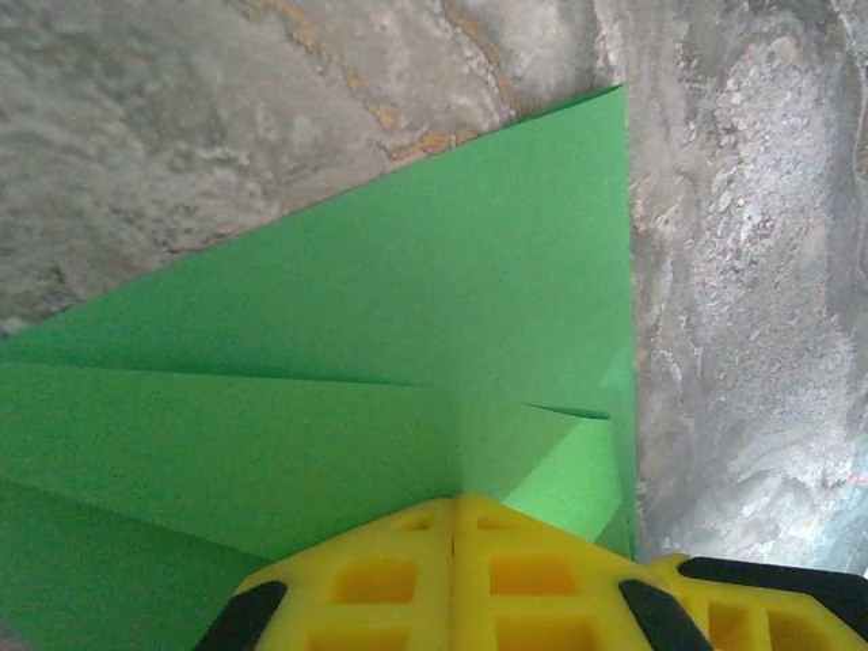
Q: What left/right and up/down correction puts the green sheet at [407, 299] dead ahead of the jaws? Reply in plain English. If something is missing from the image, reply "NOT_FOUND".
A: Jog 0.6 cm left and 4.5 cm up.
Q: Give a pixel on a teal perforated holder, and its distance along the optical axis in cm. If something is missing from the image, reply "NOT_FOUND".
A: NOT_FOUND
